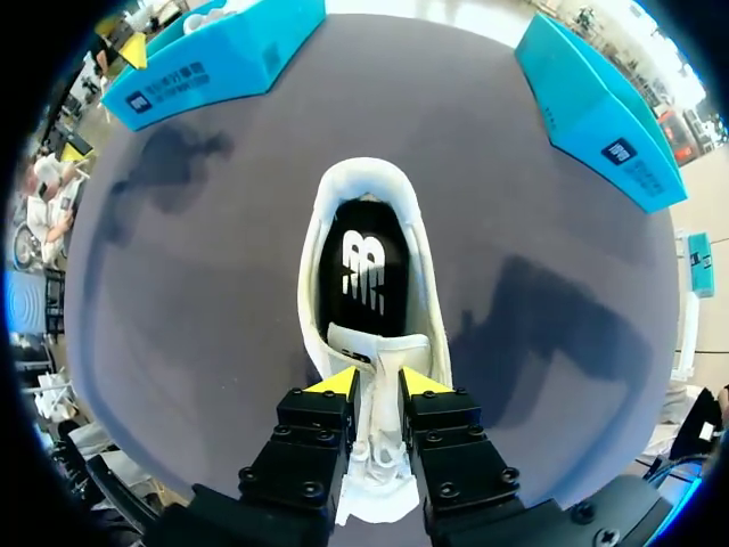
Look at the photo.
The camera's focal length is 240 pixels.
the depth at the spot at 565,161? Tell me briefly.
I'd say 0.242 m.
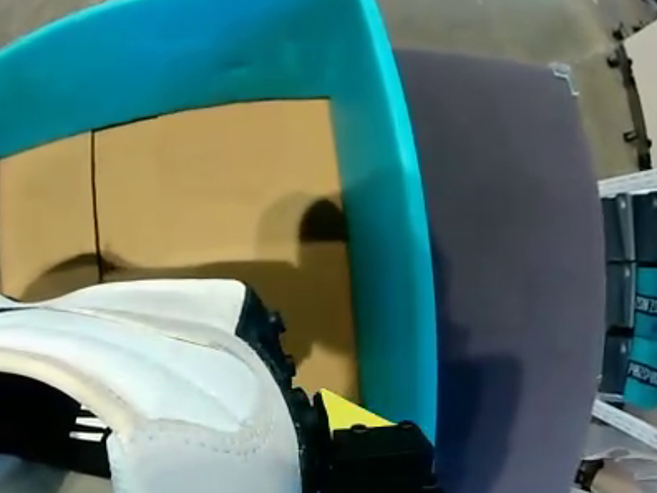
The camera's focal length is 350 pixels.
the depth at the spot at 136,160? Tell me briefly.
I'd say 0.256 m.
